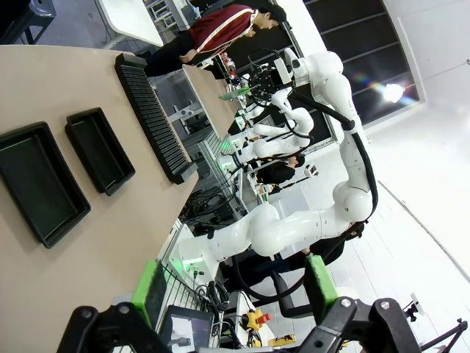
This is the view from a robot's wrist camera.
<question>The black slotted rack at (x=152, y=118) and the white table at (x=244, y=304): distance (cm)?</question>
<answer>92.9 centimeters</answer>
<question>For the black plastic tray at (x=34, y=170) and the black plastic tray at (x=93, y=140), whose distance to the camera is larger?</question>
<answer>The black plastic tray at (x=93, y=140)</answer>
